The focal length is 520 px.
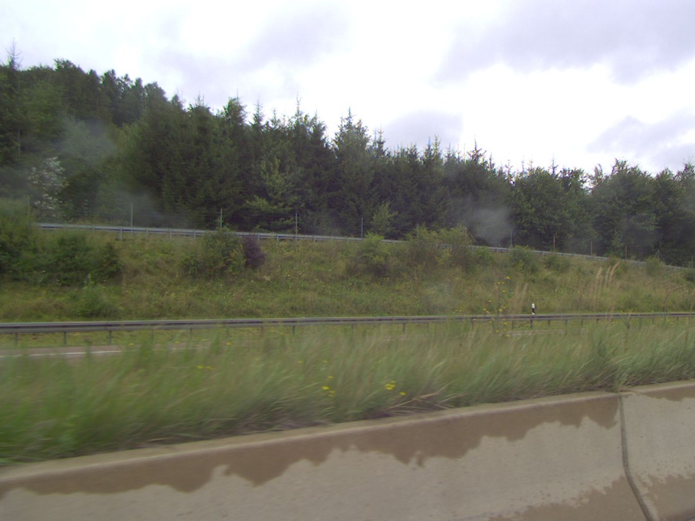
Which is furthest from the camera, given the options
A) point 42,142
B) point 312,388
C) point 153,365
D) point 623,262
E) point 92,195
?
point 623,262

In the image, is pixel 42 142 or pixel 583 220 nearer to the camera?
pixel 42 142

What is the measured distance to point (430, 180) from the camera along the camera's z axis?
5044cm

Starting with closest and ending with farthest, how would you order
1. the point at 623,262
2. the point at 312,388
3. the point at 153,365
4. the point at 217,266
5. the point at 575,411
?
the point at 312,388, the point at 575,411, the point at 153,365, the point at 217,266, the point at 623,262

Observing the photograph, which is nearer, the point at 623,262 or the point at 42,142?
the point at 42,142

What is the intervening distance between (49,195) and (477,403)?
1382 inches

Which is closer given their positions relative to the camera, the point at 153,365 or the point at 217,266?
the point at 153,365

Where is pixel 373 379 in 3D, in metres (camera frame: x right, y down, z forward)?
(0.14, 0.63, 2.86)

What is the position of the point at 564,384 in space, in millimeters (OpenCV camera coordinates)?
(1395, 765, 3255)

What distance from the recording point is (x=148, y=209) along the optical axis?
39.3m

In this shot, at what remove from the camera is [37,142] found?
36.7 m

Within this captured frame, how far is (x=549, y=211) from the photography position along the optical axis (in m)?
54.4

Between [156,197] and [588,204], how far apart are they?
159ft

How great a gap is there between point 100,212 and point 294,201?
14.2 metres

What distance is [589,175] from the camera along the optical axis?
211 ft

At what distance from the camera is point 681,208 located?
5960 centimetres

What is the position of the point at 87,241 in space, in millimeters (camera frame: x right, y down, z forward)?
(-11984, -803, 25329)

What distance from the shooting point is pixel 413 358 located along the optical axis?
332 centimetres

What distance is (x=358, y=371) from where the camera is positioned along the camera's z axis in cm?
280

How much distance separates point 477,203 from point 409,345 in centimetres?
4909

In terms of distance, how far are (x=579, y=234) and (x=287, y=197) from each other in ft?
113

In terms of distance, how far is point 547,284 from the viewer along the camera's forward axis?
3858 cm

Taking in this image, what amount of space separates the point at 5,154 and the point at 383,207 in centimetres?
2601
